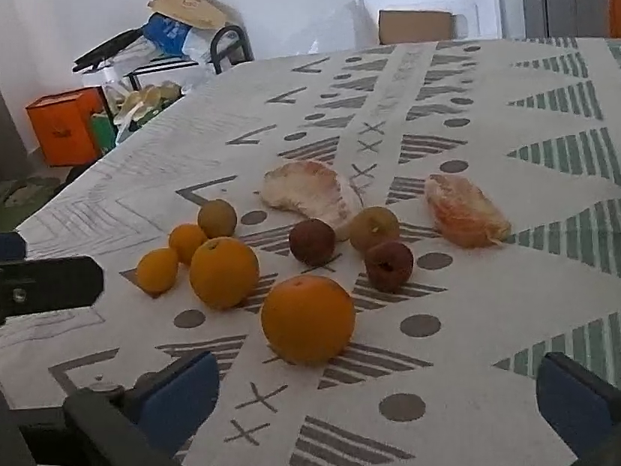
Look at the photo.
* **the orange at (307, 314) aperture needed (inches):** 1.7
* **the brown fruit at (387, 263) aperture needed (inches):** 0.9
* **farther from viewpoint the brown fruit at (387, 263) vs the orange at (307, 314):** brown fruit
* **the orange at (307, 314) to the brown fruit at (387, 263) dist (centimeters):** 5.6
